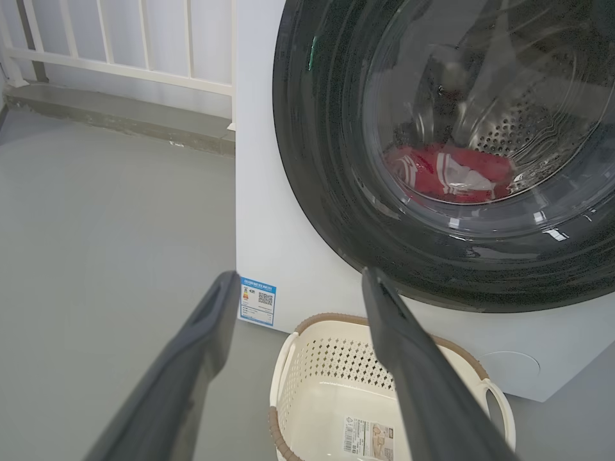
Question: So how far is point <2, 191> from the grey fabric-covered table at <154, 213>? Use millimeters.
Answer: I can't answer that: there isn't a grey fabric-covered table in the photo.

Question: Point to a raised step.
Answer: <118, 115>

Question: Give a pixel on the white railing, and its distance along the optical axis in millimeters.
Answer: <123, 71>, 1048 mm

